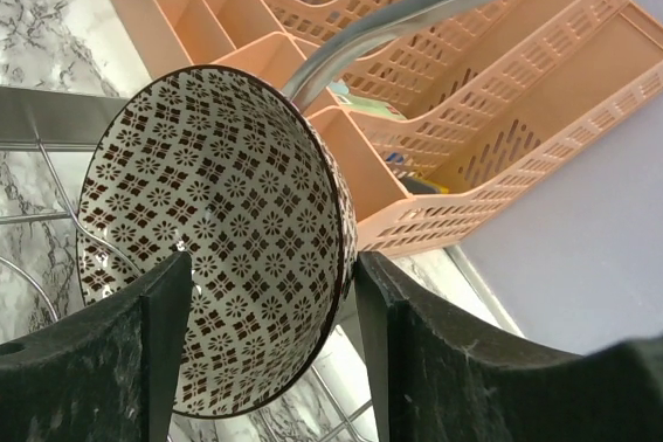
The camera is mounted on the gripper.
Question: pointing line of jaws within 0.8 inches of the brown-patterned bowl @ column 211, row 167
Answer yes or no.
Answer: no

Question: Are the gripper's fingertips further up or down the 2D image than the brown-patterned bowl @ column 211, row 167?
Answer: down

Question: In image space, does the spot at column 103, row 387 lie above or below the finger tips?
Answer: below

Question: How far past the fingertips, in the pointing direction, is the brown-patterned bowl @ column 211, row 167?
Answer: 2 inches

